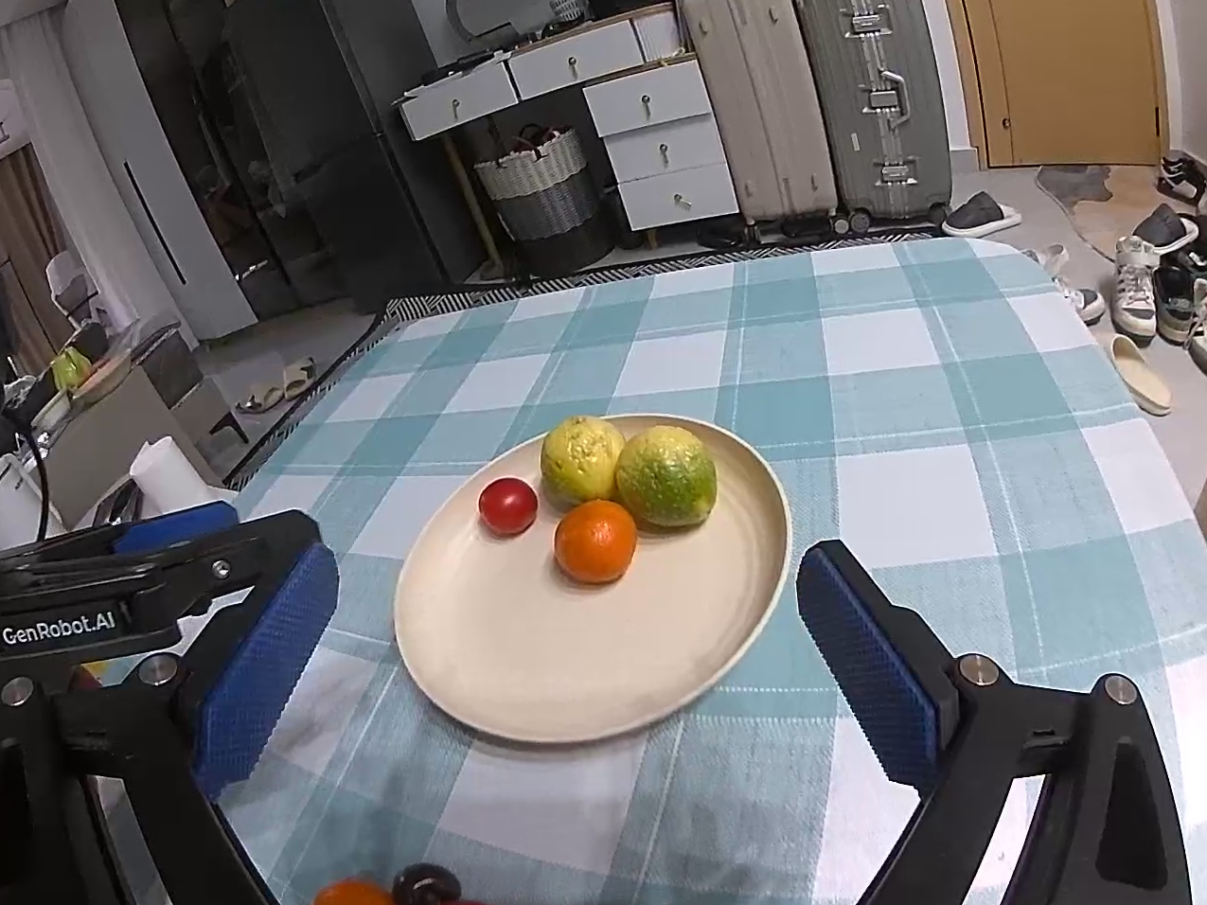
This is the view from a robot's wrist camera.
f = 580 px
The red tomato — how wide is it in reality (centimetres)? Round it. Tell me briefly.
Measured across, the red tomato comes to 4 cm.

Let me know the depth of the red tomato. Answer in centimetres. Round it. Use a full sentence.
From where the picture was taken, the red tomato is about 34 cm away.

Checking: how far is the red tomato at (x=508, y=506) from the cream plate at (x=541, y=672) (centimetres)? Round it. Use a full sentence.
Measured in 3D, the distance from the red tomato to the cream plate is 11 cm.

How far from the camera would you say the cream plate is (centimetres)? Round it. Use a full sentence.
In this image, the depth of the cream plate is roughly 26 cm.

